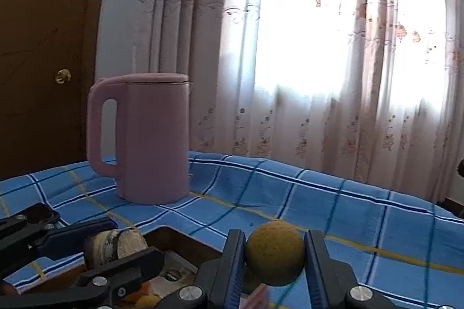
**Question:** Is the x-value of the pink pitcher larger than that of the round yellow-brown fruit located at 274,247 in the image?
**Answer:** no

**Question:** If the round yellow-brown fruit located at 274,247 is pushed straight away from the pink pitcher, which way does the round yellow-brown fruit located at 274,247 slide in the image, left or right?
**Answer:** right

**Question:** If the picture loses rows of pixels from its bottom, does the pink pitcher outlast the round yellow-brown fruit located at 274,247?
**Answer:** yes

**Question:** Rebuilding this photo as paper cutout layers, should the round yellow-brown fruit located at 274,247 be placed in front of the pink pitcher?
**Answer:** yes

